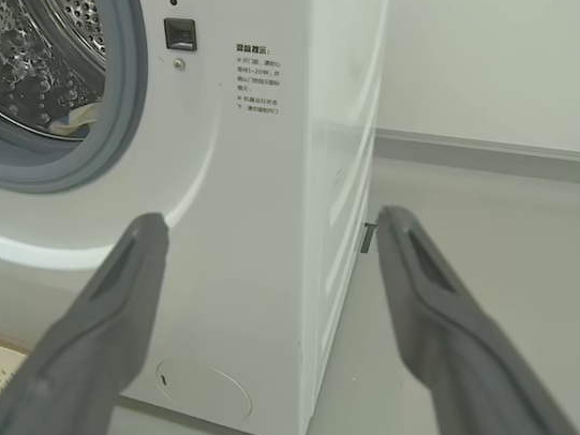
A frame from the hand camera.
Input: Which one is farther, camera-wise: pixel (x=405, y=9) or pixel (x=203, y=182)?
(1) pixel (x=203, y=182)
(2) pixel (x=405, y=9)
Output: (2) pixel (x=405, y=9)
Input: So how far away from us is pixel (x=38, y=295) in this picture?
(1) 1.069 meters
(2) 0.550 meters
Output: (2) 0.550 meters
Input: Which one is closer to the lens, pixel (x=29, y=410) or pixel (x=240, y=375), in this image?
(1) pixel (x=29, y=410)
(2) pixel (x=240, y=375)
Output: (1) pixel (x=29, y=410)
Input: Quick one: depth of pixel (x=488, y=55)?
(1) 0.897 meters
(2) 1.881 meters
Output: (1) 0.897 meters
Input: If you stretched a string from pixel (x=203, y=182) straight to pixel (x=240, y=375), how long would it be?
(1) 0.161 meters
(2) 0.115 meters
(3) 0.082 meters
(4) 0.226 meters
Output: (4) 0.226 meters
